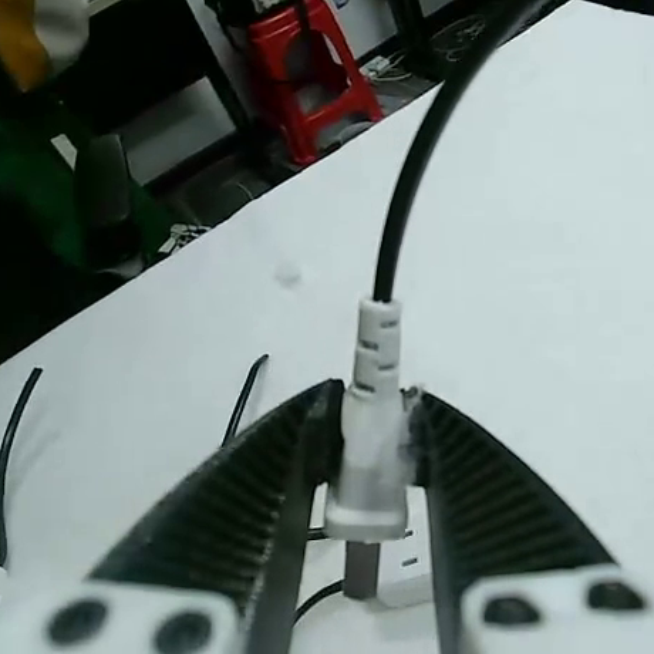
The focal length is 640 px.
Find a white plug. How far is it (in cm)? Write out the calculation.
Location: (367, 498)
Edges: (342, 419), (407, 424)
Apparent span = √((407 - 342)² + (424 - 419)²) = 65 px
True span ≈ 1.3 cm
Distance from the camera = focal length × true span / apparent span = 640 × 1.3 / 65 = 12.8 cm
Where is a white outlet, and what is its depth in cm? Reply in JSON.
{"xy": [404, 567], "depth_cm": 25.5}
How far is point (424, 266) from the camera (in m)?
0.386
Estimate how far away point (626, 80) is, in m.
0.438
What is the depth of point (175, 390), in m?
0.389
